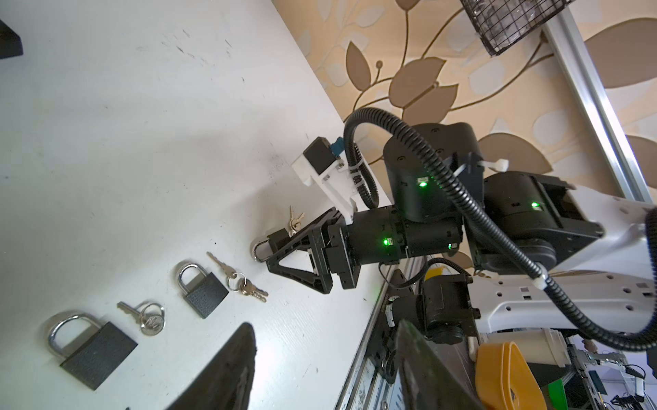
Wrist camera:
To find the dark lock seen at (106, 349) in a copy of this photo rotated 180 degrees, should you look on the right or left? -> Right.
If I drag the dark lock straight toward the key seen at (247, 288), which way does it move in the image, left or right? -> Right.
Judged from the camera's view, is the sentence 'the key seen at (247, 288) is not on the gripper's left' true or false? -> False.
